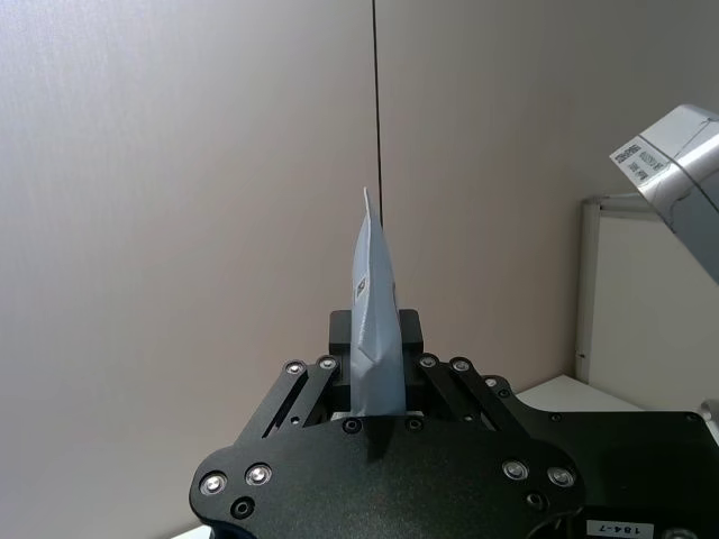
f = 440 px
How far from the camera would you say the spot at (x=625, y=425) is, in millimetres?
187 millimetres
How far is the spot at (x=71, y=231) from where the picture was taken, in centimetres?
40.7 centimetres
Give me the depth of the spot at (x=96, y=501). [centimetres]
46.9 centimetres
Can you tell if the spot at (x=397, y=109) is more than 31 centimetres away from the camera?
yes
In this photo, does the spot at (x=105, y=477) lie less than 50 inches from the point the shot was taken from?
yes
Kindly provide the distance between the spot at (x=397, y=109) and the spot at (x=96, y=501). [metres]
0.557 metres
